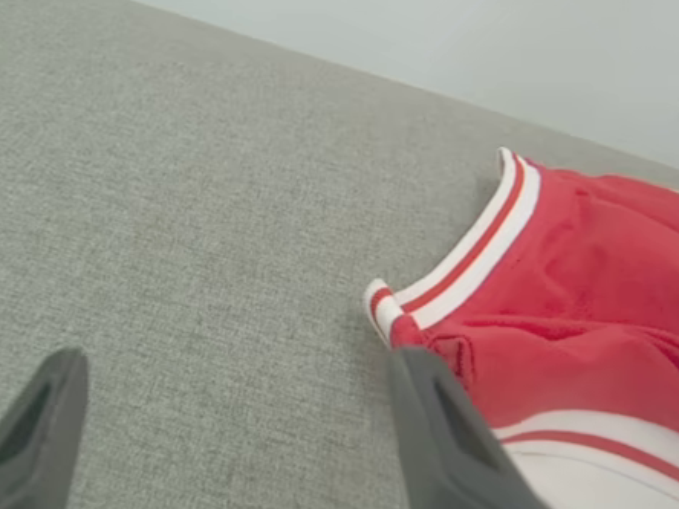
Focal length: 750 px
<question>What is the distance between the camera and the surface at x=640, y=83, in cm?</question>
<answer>about 63.2 cm</answer>
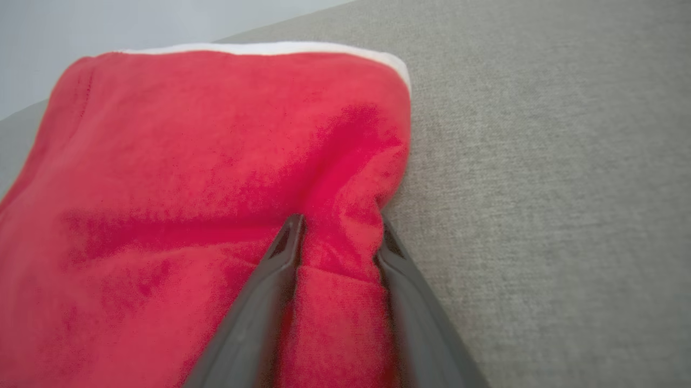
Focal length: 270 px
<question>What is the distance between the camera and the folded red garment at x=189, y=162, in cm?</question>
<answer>about 10.5 cm</answer>
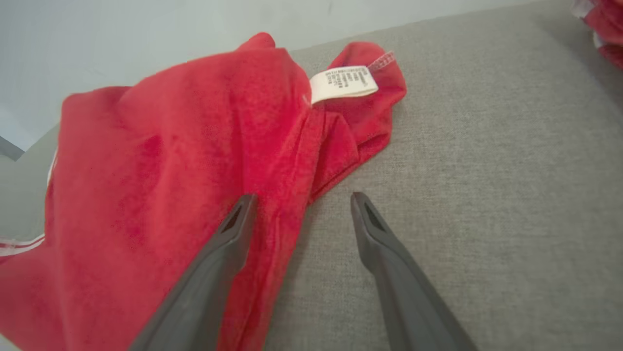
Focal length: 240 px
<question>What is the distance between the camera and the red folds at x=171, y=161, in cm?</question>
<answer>about 10.5 cm</answer>
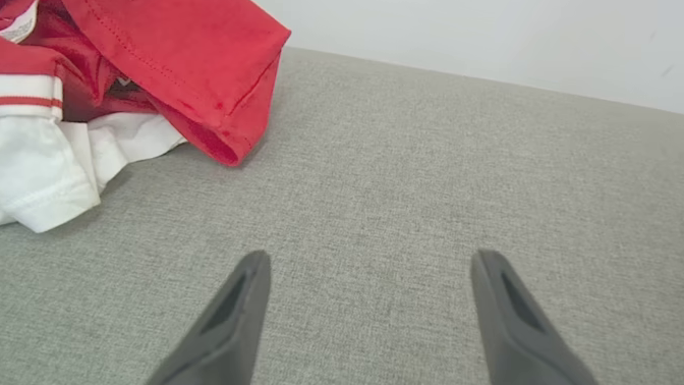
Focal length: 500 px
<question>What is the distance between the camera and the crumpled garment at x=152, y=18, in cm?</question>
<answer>about 28.3 cm</answer>
